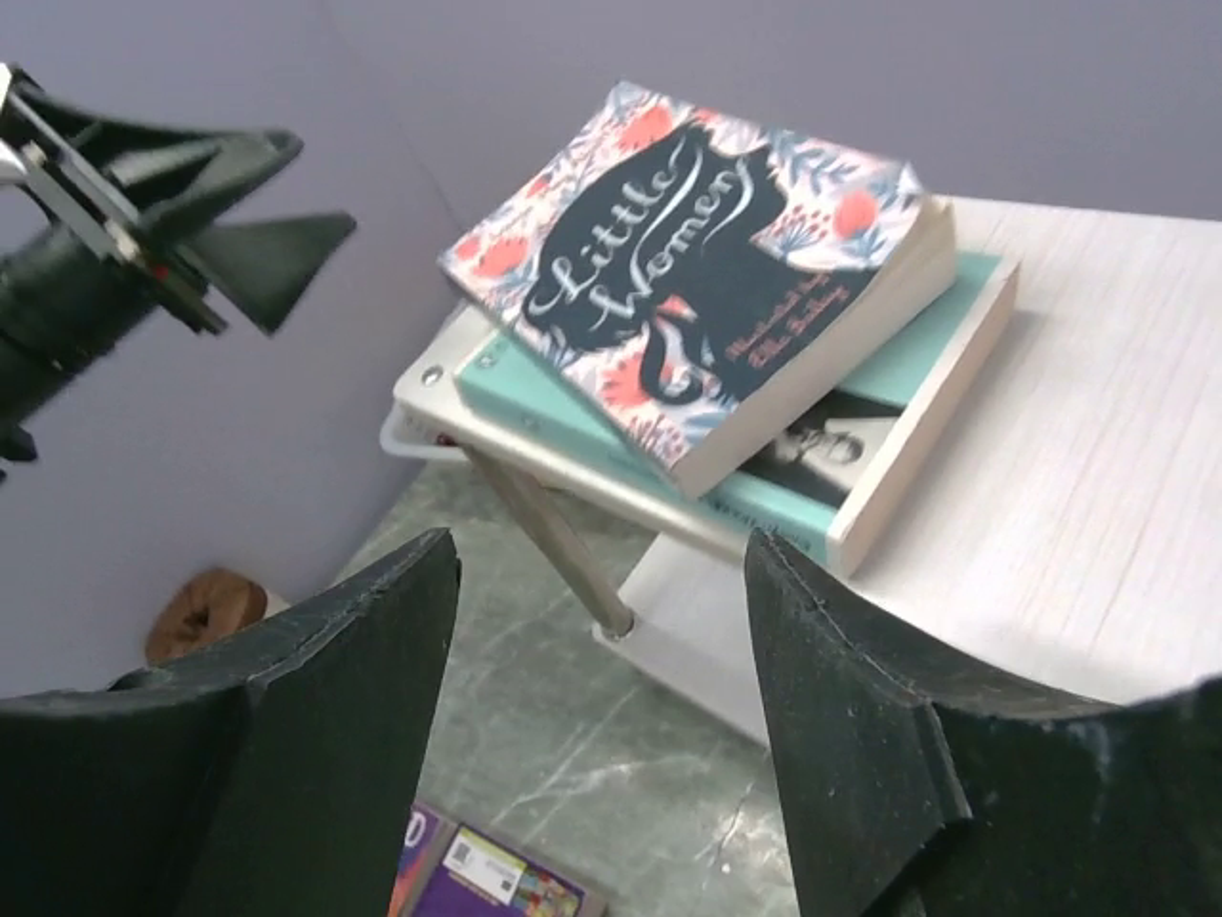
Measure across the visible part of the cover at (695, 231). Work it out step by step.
Real span ≈ 12.9 cm
Opposite edges: (556, 368), (796, 133)
Span in pixels = √((796 - 556)² + (368 - 133)²) = 336 px
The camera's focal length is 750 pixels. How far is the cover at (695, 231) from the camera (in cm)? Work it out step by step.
Distance from the camera = focal length × real span / span in pixels = 750 × 12.9 / 336 = 28.8 cm
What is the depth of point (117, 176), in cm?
33.0
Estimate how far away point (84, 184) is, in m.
0.316
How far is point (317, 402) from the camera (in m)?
0.798
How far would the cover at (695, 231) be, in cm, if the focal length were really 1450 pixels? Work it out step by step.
Distance from the camera = focal length × real span / span in pixels = 1450 × 12.9 / 336 = 55.7 cm
